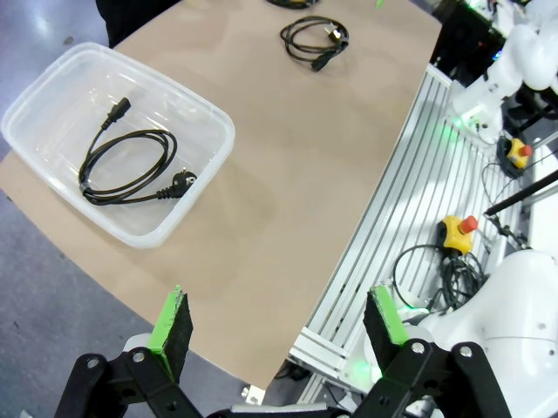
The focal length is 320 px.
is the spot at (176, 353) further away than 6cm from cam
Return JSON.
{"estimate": true}
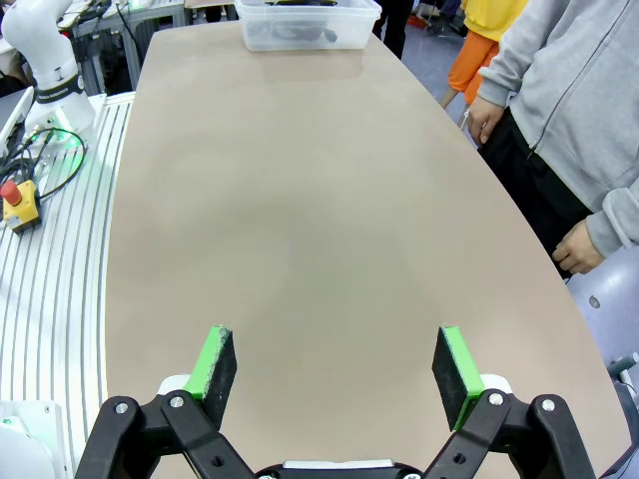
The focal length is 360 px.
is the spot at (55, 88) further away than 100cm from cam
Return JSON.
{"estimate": false}
